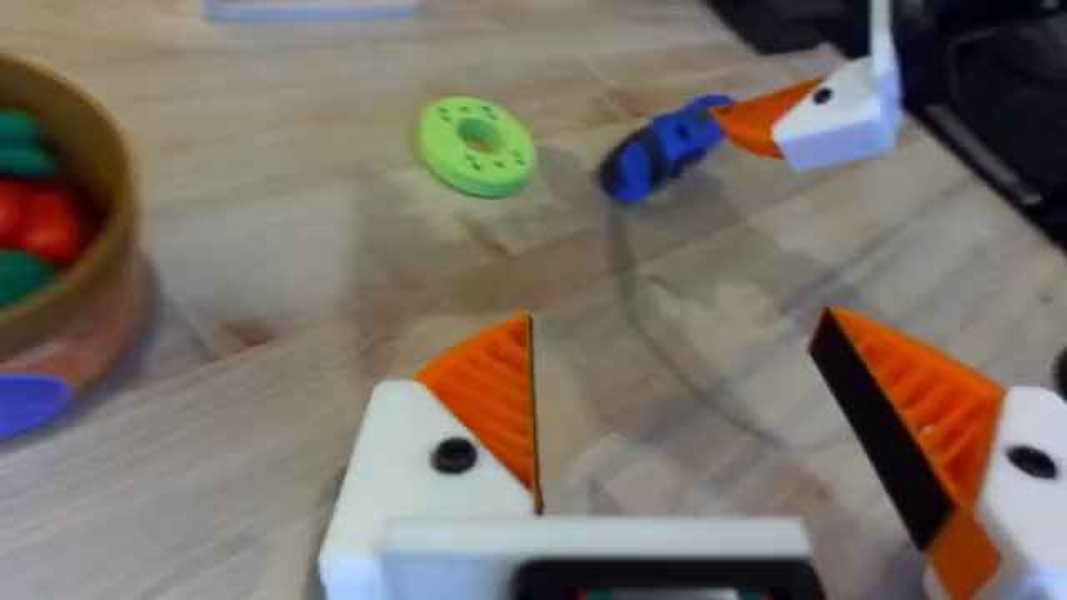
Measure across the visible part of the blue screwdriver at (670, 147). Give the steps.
True size: about 5.0 cm
Opposite edges: (650, 120), (685, 167)
Size in pixels = sqrt((685 - 650)^2 + (167 - 120)^2) = 59 px
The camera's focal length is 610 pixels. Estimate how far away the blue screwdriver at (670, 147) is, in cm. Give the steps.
Depth = focal length * true size / size in pixels = 610 * 5.0 / 59 = 51.7 cm
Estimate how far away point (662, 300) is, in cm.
45.3
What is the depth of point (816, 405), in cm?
45.1
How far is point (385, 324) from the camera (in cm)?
35.5
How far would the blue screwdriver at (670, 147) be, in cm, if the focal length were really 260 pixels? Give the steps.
Depth = focal length * true size / size in pixels = 260 * 5.0 / 59 = 22.0 cm
